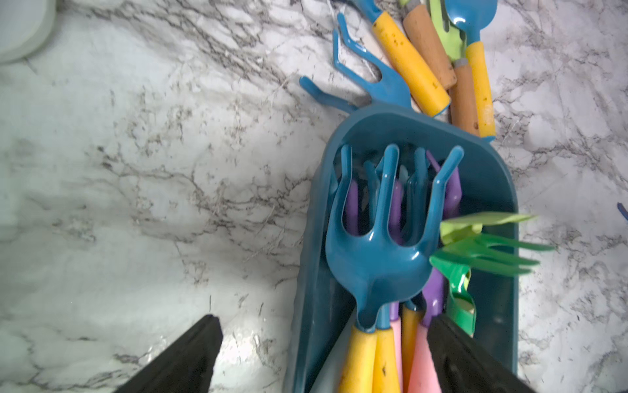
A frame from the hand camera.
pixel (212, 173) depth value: 0.156 m
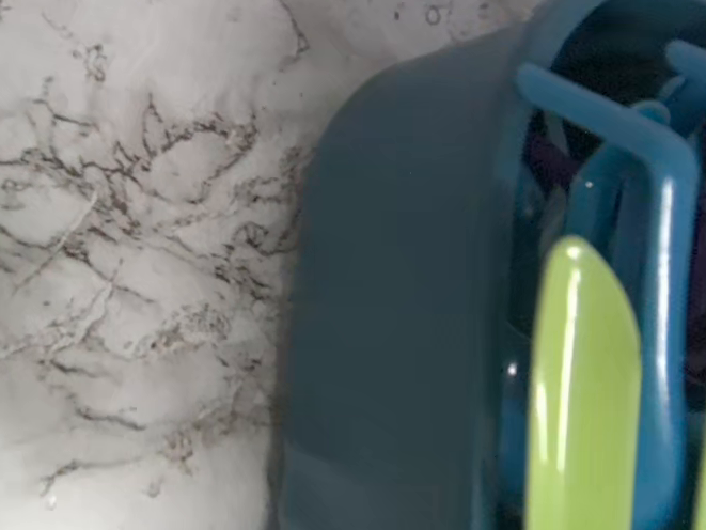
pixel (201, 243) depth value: 0.163 m
